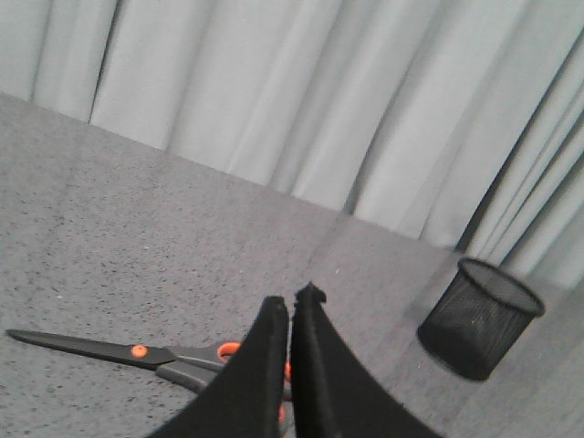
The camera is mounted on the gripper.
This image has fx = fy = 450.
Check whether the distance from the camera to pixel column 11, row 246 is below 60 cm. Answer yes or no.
yes
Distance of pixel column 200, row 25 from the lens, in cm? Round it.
Approximately 59 cm.
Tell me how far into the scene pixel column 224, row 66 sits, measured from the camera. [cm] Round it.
Around 64 cm.
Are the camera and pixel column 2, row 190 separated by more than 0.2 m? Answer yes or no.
yes
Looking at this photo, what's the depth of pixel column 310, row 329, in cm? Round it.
Around 9 cm.
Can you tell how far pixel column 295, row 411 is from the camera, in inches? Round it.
The depth is 4 in.
